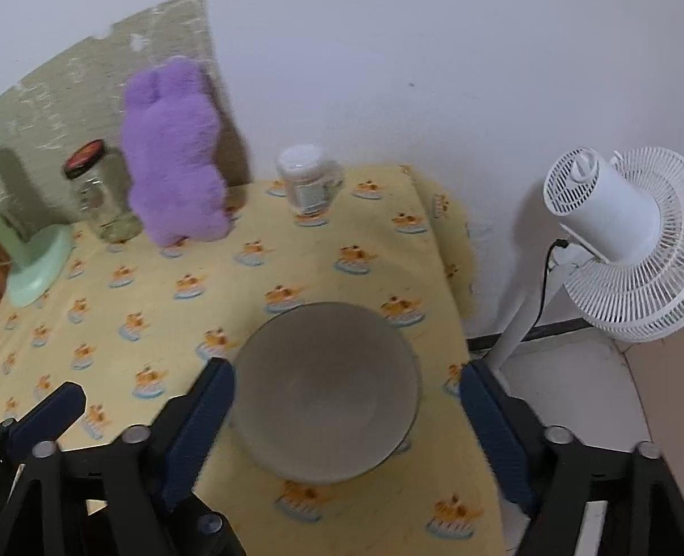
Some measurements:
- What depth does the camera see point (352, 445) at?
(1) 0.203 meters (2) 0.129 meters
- 1
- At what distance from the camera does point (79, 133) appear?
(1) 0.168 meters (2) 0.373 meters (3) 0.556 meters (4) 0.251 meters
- 2
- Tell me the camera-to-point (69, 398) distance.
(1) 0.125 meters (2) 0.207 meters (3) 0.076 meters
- 1
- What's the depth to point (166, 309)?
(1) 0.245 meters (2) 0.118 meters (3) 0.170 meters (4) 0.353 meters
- 4
